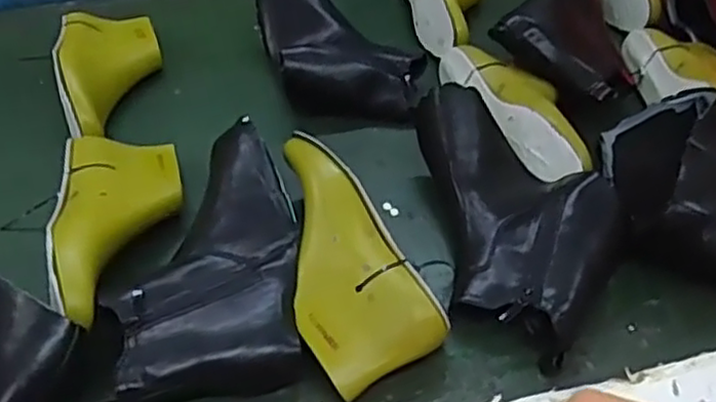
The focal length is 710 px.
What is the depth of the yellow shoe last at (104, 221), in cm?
62.9
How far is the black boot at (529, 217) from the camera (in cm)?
63.1
